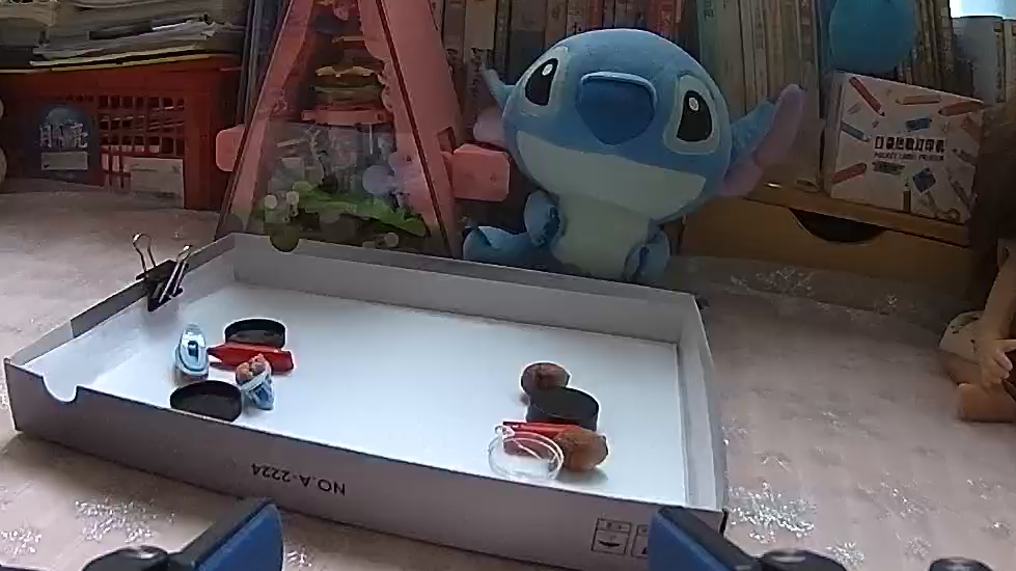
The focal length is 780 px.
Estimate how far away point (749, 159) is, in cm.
50.6
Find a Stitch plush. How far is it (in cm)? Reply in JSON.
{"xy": [623, 132], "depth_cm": 45.0}
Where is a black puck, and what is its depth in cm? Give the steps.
Location: (553, 403)
Edges: (529, 401), (598, 411)
Size in the image = sqrt((598 - 529)^2 + (411 - 401)^2) = 70 px
Actual size ≈ 3.3 cm
Depth = focal length * actual size / size in the image = 780 * 3.3 / 70 = 36.8 cm
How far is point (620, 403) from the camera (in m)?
0.391
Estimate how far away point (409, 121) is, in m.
0.488
